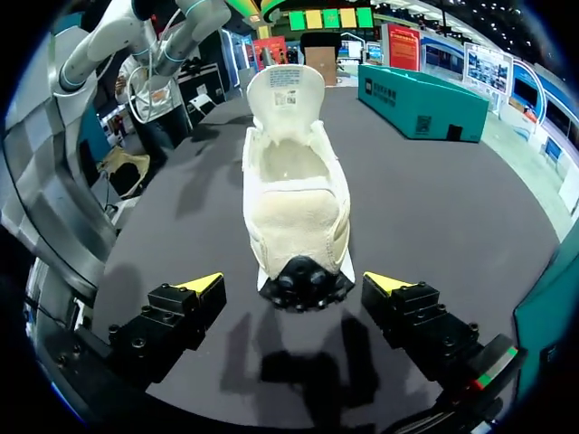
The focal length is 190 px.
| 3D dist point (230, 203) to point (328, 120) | 34.0 centimetres |
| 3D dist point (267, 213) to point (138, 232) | 30.9 centimetres |
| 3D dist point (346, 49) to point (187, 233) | 776.0 centimetres |
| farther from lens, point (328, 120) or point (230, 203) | point (328, 120) |
